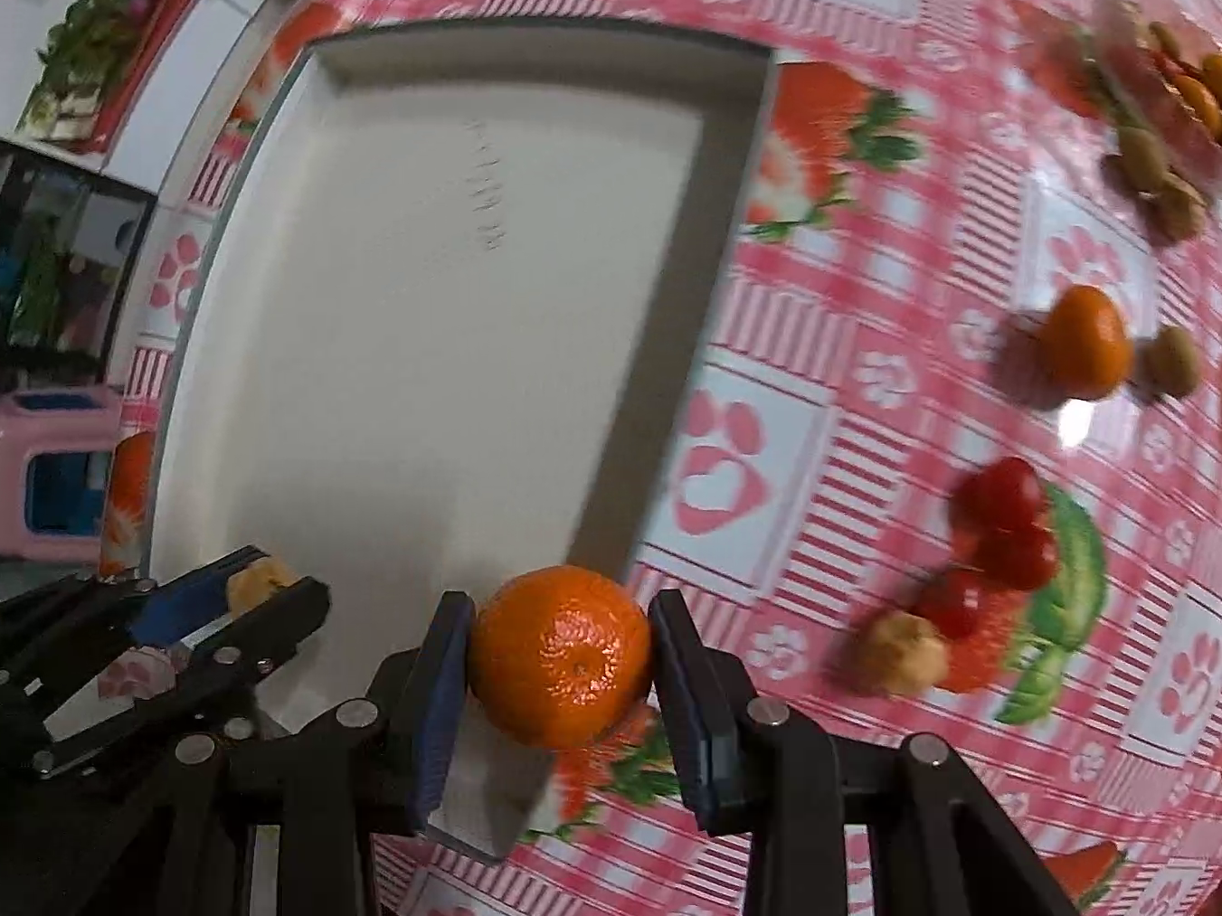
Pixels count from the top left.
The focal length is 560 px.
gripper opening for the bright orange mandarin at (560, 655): 35 millimetres
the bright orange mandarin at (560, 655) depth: 98 millimetres
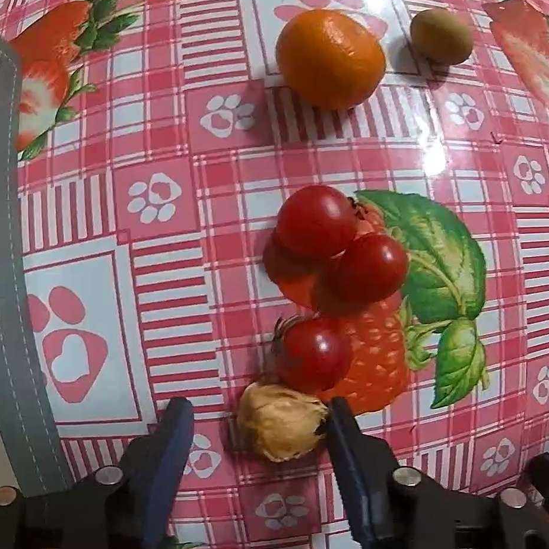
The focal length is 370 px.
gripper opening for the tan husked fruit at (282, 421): 30 millimetres
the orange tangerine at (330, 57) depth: 89 millimetres
